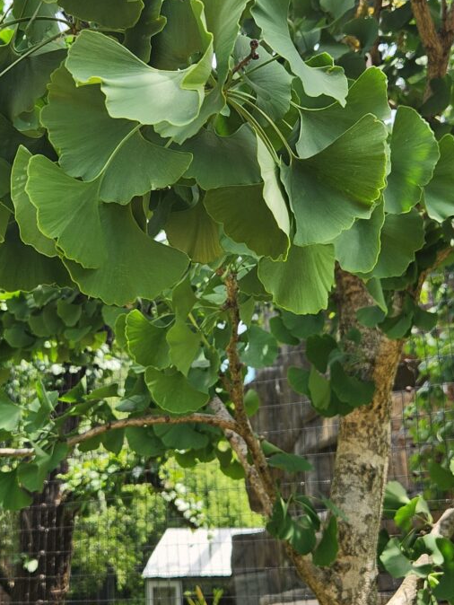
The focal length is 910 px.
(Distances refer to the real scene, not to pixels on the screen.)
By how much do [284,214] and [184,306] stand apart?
36 centimetres

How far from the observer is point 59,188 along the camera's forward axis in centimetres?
54

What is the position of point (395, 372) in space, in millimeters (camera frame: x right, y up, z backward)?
(329, -135, -1822)

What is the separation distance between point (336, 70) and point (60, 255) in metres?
0.23

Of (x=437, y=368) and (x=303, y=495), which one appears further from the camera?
(x=437, y=368)

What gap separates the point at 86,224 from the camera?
0.56 metres

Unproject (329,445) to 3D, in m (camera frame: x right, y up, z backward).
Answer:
(0.88, -1.23, -8.01)

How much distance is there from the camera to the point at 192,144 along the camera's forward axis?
22.2 inches

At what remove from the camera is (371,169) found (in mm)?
551

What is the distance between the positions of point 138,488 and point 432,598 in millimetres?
3344

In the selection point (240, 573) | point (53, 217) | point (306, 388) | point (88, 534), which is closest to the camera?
point (53, 217)

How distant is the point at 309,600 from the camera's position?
6.26m

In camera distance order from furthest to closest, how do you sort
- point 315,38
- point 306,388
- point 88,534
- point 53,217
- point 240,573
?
point 240,573, point 88,534, point 306,388, point 315,38, point 53,217

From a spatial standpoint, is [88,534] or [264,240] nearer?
[264,240]

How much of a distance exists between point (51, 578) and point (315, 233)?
153 inches

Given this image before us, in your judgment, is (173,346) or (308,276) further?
(173,346)

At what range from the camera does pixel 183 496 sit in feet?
16.8

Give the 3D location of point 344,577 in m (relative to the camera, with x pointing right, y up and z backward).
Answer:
(0.22, -0.51, -1.75)

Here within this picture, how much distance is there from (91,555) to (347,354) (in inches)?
192

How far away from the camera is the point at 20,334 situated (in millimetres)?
2132

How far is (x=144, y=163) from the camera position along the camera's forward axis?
54 cm

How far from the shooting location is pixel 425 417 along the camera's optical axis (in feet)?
13.8

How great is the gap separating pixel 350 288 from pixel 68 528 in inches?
109
